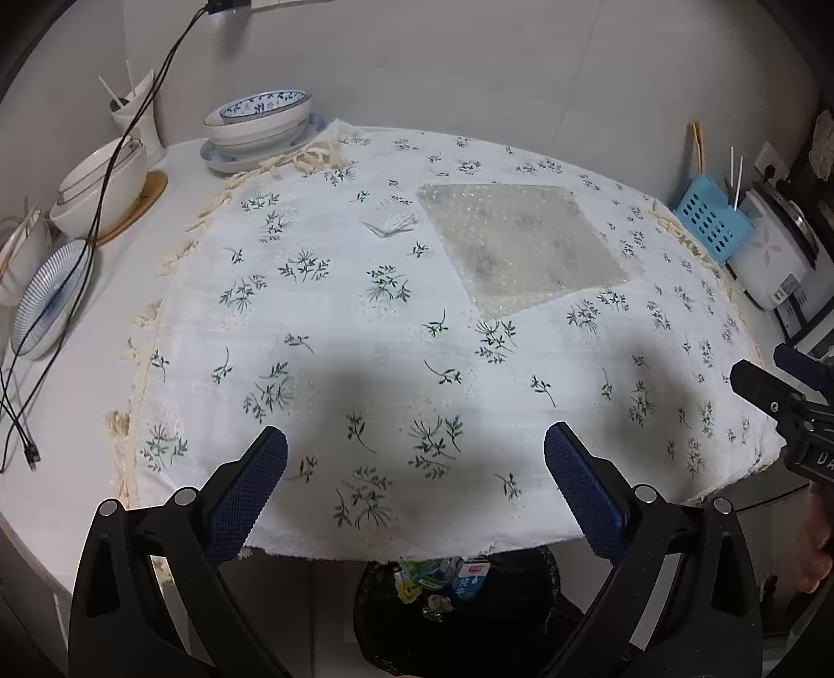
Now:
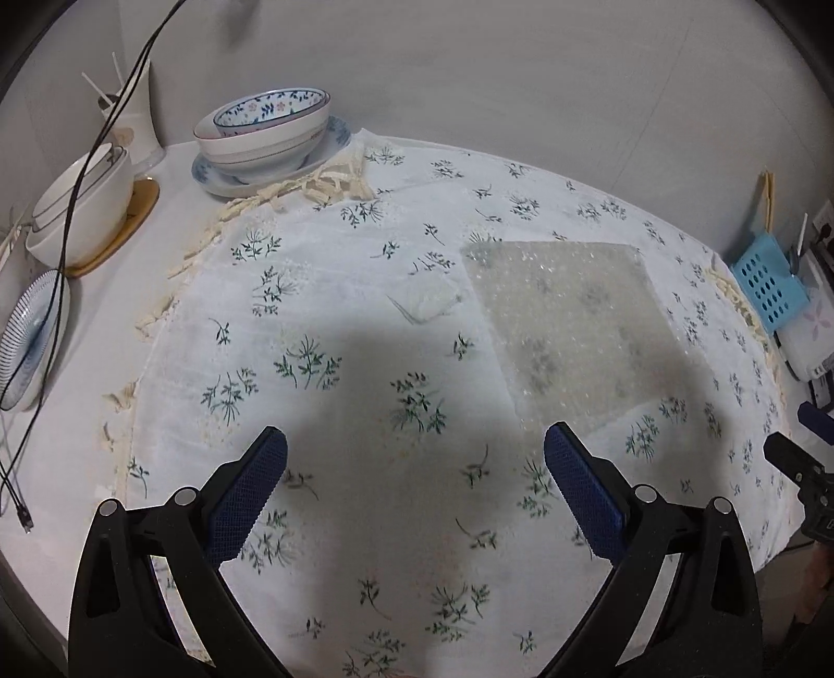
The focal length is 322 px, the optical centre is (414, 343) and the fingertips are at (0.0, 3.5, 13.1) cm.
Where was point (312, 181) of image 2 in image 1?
[301, 155]
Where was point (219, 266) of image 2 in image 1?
[231, 216]
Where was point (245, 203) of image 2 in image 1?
[248, 174]
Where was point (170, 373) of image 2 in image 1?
[194, 285]
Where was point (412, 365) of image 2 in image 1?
[382, 261]
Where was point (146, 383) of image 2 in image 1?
[173, 294]
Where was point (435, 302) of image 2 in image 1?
[397, 224]
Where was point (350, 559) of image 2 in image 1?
[338, 395]
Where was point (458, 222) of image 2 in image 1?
[414, 177]
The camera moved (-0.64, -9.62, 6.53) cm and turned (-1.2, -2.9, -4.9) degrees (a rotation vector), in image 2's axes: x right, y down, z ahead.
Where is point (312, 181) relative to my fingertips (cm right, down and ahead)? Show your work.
In image 1: (301, 155)
Lens distortion: too large to triangulate
Depth ≈ 26.8 cm
Right of the camera ≈ -9.7 cm
Down from the camera ≈ -15.4 cm
Offset = (right, down, depth) - fingertips = (-9.7, -15.4, 26.8) - (0.0, 3.5, 13.1) = (-9.7, -18.9, 13.7) cm
Between the fingers? no
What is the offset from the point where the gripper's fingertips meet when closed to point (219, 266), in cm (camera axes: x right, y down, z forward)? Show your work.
In image 1: (231, 216)
Lens distortion: too large to triangulate
Depth ≈ 23.0 cm
Right of the camera ≈ -16.5 cm
Down from the camera ≈ -6.5 cm
Offset = (right, down, depth) - fingertips = (-16.5, -6.5, 23.0) - (0.0, 3.5, 13.1) = (-16.5, -10.0, 9.9) cm
Between the fingers? no
